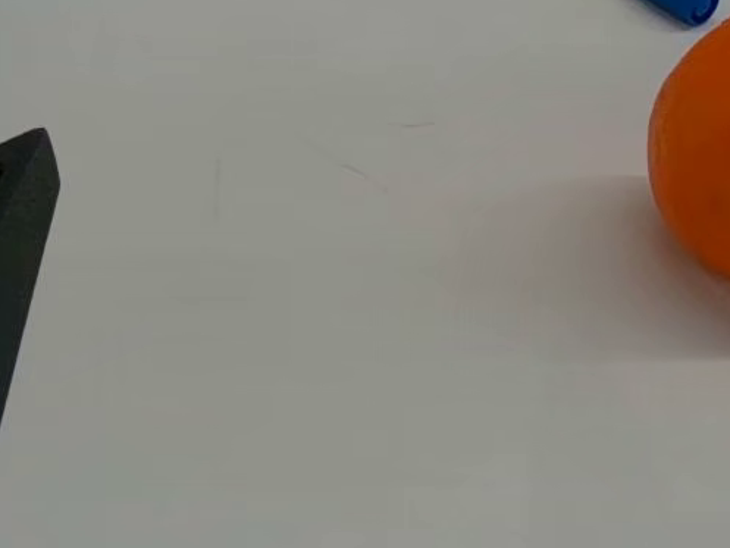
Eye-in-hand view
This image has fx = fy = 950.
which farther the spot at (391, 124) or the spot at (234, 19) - The spot at (234, 19)
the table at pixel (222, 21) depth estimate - 37.9 centimeters
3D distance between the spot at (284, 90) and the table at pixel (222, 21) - 5.7 centimeters
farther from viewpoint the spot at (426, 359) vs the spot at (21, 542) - The spot at (426, 359)
